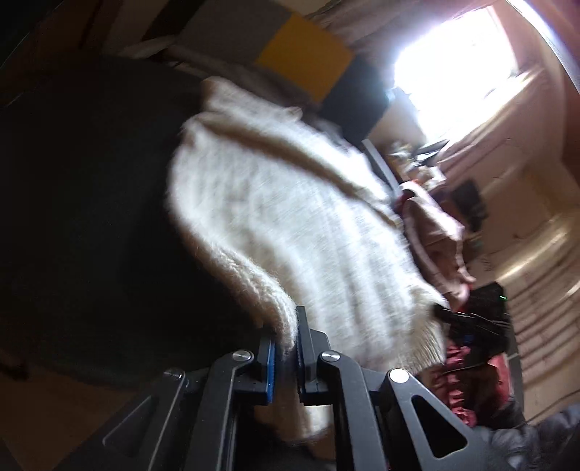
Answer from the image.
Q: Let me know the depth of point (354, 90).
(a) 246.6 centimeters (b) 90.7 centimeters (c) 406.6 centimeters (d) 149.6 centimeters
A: (b) 90.7 centimeters
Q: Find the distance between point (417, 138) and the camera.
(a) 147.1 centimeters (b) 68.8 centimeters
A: (a) 147.1 centimeters
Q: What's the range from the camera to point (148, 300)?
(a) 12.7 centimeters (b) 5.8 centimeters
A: (a) 12.7 centimeters
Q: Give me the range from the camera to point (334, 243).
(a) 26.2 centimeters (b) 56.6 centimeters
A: (a) 26.2 centimeters
